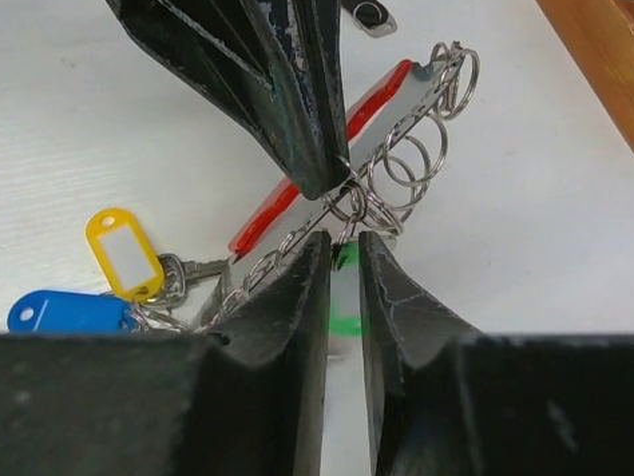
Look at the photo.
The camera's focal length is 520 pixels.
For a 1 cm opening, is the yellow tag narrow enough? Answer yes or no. no
